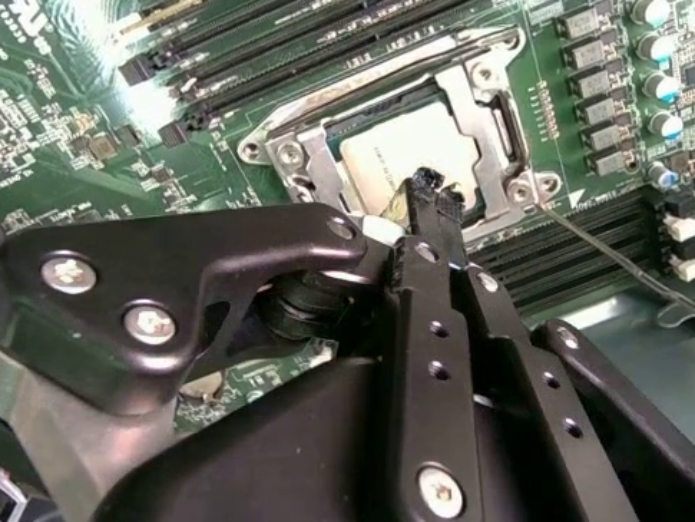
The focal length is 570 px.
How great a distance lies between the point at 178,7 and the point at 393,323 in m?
0.129

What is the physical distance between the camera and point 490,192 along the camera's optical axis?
0.659ft

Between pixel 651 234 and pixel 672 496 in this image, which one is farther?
pixel 651 234

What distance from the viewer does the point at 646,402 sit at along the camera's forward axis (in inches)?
4.21

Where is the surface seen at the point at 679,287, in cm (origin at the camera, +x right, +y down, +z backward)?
(13.9, 1.1, -22.9)

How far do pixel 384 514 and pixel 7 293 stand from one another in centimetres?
4.9

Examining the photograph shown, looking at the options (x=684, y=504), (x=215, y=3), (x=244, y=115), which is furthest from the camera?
(x=244, y=115)

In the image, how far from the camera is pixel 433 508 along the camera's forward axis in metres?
0.061

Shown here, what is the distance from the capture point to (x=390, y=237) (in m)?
0.142

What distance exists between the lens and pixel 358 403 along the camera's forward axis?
8.1cm

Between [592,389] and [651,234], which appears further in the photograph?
[651,234]

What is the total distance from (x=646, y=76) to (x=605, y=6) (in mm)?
30

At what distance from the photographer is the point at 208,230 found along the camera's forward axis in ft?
0.307

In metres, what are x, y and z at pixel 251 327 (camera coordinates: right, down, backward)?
(-0.018, 0.012, -0.108)

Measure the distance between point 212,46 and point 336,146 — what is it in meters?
0.050

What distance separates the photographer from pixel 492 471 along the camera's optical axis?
7.9cm

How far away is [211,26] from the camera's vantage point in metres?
0.172

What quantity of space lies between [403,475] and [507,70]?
158 millimetres

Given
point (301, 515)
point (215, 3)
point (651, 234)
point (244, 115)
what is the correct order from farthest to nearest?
point (651, 234) → point (244, 115) → point (215, 3) → point (301, 515)

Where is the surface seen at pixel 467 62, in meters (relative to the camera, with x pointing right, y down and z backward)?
(0.039, -0.064, -0.179)

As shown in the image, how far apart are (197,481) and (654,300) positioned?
0.224 m

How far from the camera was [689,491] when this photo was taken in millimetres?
88

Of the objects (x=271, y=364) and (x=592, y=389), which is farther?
(x=271, y=364)
